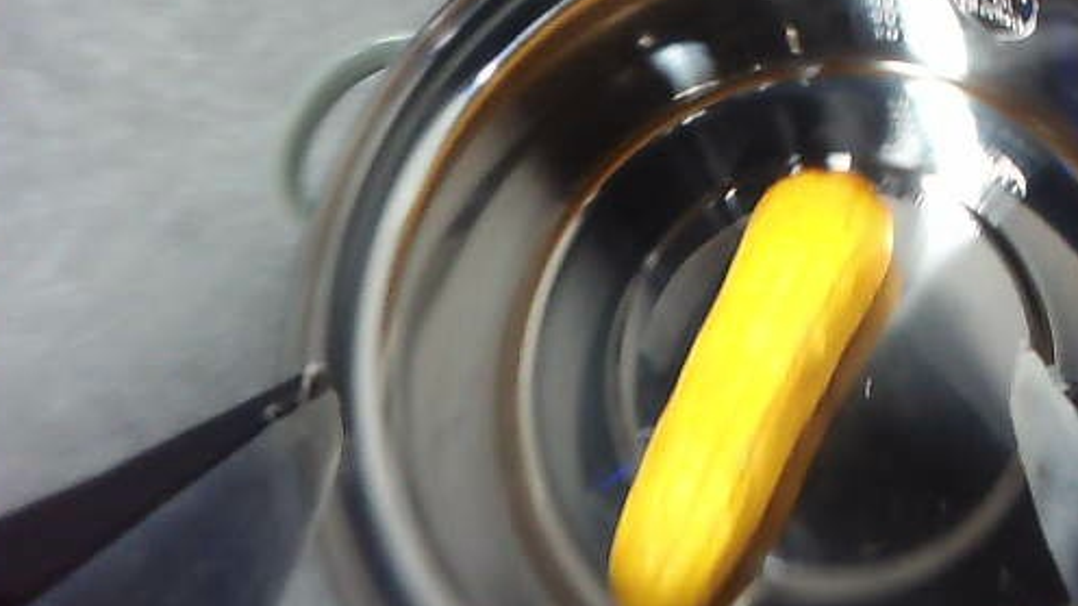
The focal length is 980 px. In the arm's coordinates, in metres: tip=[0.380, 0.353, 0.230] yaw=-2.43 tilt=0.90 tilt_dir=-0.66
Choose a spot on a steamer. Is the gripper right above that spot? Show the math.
Steamer: at (516, 79)
Spot straight below the gripper: (817, 574)
Error right in the image ≈ -0.067 m
Error up in the image ≈ 0.118 m
Image right, in the arm's axes = (cos(yaw), sin(yaw)) = (cos(-2.43), sin(-2.43)) = (-0.757, -0.653)
Image up, in the arm's axes = (-sin(yaw), cos(yaw)) = (0.653, -0.757)
Move = error right × image right + error up × image up = -0.067 × (-0.757, -0.653) + 0.118 × (0.653, -0.757) = (0.128, -0.046) m
New position = tip + move = (0.380, 0.353) + (0.128, -0.046) = (0.508, 0.307) m
Length of the move = √(0.128² + (-0.046)²) = 0.136 m
Lined up (within 0.02 m)? 0.136 ≥ 0.02, so no
